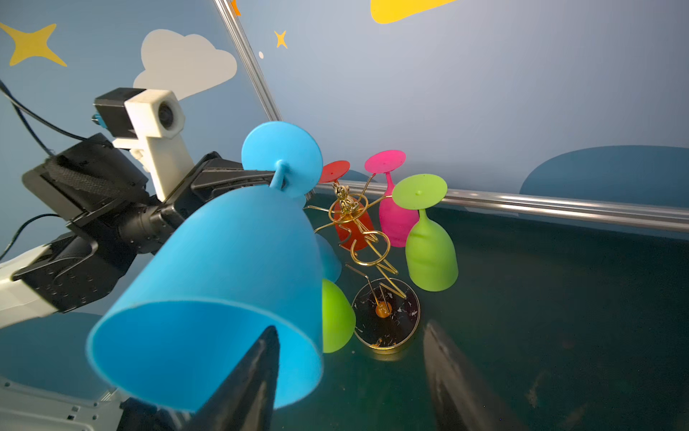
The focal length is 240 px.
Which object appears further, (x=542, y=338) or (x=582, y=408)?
(x=542, y=338)

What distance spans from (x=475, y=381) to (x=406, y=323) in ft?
1.583

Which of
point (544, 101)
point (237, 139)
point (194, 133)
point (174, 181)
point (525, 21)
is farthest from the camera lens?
point (237, 139)

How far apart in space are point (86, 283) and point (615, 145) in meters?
0.816

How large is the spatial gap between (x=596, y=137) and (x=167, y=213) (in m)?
0.688

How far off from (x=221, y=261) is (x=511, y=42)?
57.7cm

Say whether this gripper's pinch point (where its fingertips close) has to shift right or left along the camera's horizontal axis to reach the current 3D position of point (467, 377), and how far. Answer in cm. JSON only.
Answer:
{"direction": "right", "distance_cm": 3.4}

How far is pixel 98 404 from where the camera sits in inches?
15.06

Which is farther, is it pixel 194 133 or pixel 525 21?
pixel 194 133

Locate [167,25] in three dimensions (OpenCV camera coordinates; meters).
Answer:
(-0.490, -0.437, 0.659)

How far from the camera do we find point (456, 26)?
0.476m

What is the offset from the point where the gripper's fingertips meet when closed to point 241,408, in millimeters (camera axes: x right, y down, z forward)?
(-25, -2, -35)

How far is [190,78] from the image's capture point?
71.2cm

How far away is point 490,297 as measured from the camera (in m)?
0.500

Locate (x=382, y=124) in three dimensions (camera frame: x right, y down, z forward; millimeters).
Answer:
(104, -198, 701)

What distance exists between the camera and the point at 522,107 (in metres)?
0.495

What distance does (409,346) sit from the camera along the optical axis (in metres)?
0.480

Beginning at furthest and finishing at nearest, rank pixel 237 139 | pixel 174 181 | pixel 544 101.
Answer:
1. pixel 237 139
2. pixel 544 101
3. pixel 174 181

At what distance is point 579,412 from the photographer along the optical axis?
0.344m

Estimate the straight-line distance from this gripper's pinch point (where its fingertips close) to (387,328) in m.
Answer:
0.466

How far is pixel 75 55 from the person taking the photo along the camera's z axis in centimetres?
53.7

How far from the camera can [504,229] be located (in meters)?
0.613

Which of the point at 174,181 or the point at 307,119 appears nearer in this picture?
the point at 174,181

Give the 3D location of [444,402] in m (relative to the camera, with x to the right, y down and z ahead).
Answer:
(0.029, 0.058, 0.073)

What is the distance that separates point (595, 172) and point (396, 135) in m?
0.436

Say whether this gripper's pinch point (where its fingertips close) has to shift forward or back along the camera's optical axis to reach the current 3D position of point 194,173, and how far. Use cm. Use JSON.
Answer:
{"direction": "forward", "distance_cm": 13.7}

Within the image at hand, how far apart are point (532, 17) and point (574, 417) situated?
22.94 inches
